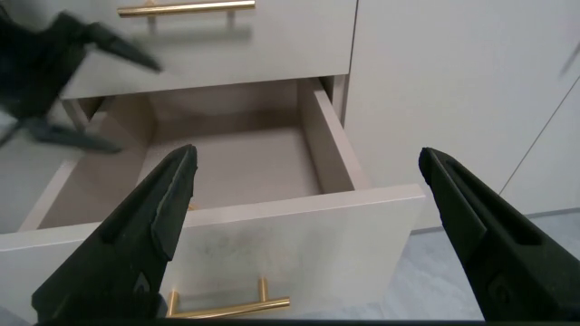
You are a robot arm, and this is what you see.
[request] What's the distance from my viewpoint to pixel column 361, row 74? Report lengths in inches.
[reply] 16.2 inches
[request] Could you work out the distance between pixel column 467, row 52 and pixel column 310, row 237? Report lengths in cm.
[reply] 35.3 centimeters
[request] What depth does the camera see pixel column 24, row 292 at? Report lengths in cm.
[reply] 28.7 centimeters
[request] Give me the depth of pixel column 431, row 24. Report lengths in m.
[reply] 0.377 meters
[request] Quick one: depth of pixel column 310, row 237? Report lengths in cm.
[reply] 26.4 centimeters
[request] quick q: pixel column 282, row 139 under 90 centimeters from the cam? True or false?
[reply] True
